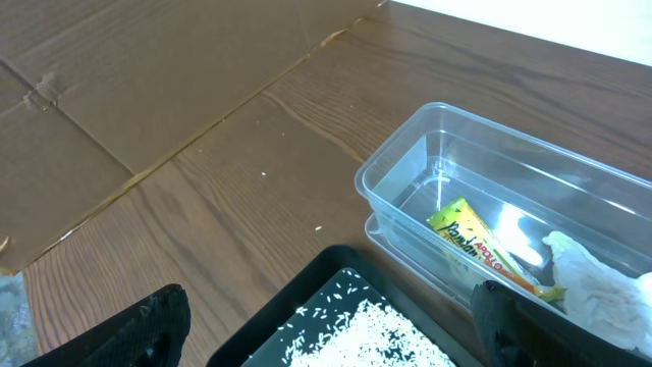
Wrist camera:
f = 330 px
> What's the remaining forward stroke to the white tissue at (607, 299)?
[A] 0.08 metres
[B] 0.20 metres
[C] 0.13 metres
[C] 0.13 metres
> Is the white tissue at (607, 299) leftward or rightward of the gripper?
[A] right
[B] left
[A] right
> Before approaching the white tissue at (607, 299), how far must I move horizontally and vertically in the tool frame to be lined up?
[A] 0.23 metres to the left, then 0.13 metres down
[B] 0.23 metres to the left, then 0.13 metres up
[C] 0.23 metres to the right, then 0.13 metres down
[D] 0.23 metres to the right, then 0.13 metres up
[C] 0.23 metres to the right, then 0.13 metres down
